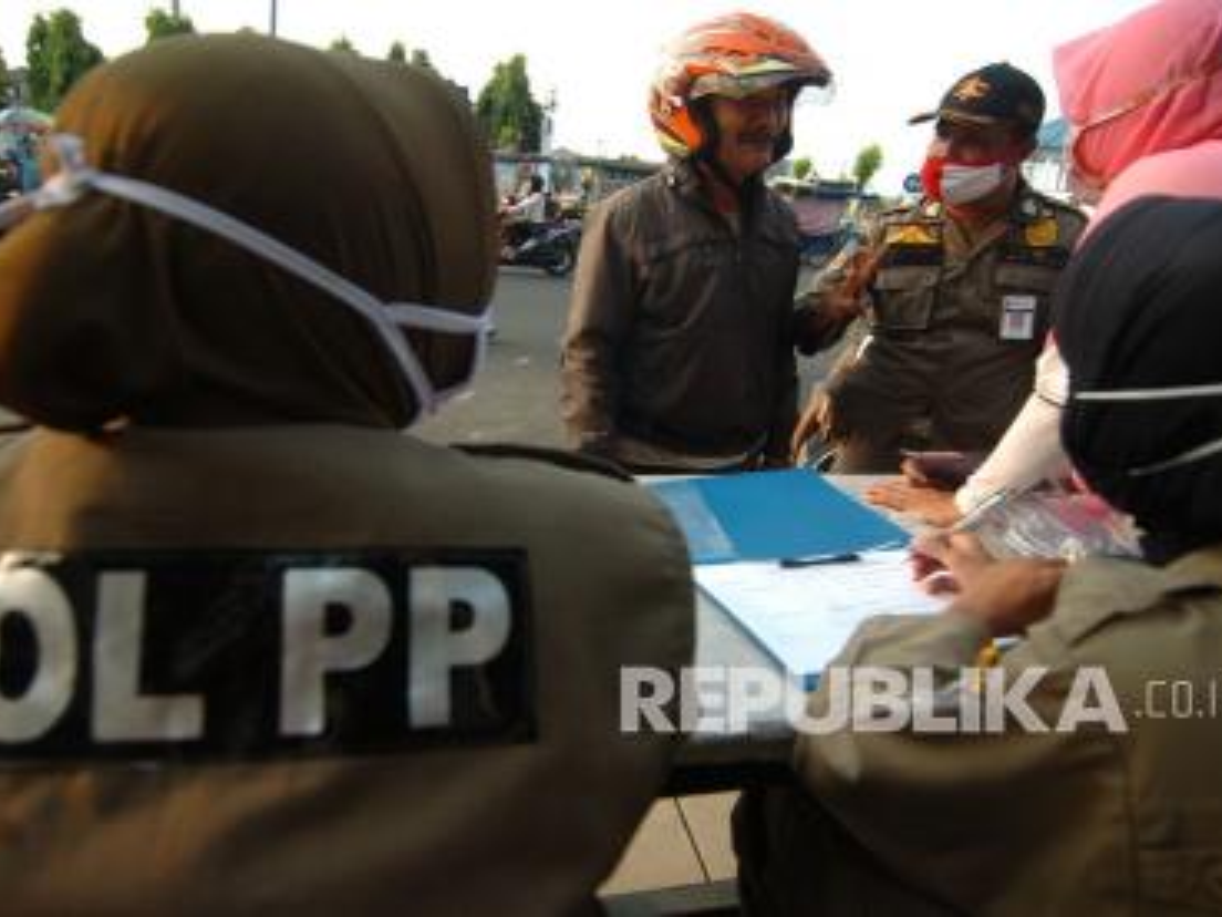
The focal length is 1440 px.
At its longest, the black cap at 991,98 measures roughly 25cm.
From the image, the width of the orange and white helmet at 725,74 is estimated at 27cm.
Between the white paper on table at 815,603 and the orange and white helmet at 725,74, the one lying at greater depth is the orange and white helmet.
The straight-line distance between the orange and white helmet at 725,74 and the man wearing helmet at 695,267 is 34cm.
